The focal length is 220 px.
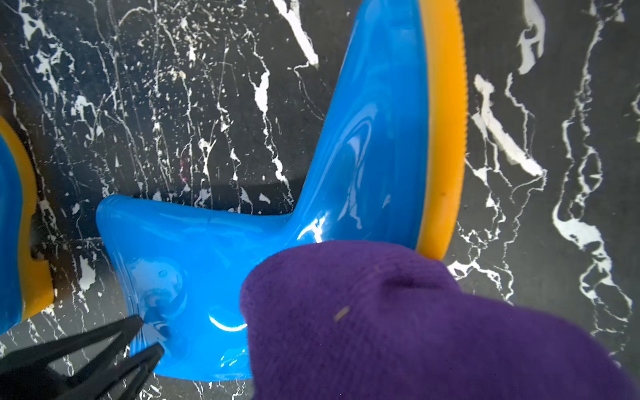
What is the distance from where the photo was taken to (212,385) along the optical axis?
0.26m

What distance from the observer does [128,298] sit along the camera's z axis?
228 millimetres

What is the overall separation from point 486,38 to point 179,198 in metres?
0.27

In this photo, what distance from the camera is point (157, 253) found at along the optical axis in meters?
0.21

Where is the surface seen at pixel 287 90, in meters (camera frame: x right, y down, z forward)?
(-0.019, -0.083, 0.179)

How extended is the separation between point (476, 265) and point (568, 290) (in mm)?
61

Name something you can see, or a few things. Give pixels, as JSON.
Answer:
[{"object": "cloth", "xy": [398, 311]}]

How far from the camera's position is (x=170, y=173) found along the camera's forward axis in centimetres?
21.7

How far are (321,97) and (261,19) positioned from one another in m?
0.07

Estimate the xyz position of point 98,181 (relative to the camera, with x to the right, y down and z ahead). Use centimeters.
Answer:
(-22.8, -2.0, 24.0)

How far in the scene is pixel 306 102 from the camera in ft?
0.58

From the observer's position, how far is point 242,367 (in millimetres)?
212

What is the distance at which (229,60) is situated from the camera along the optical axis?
0.18 meters

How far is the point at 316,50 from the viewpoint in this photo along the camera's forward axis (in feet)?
0.55

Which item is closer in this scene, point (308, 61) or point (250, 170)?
point (308, 61)

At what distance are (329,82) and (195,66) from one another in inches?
4.65

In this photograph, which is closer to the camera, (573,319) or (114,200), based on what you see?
(573,319)
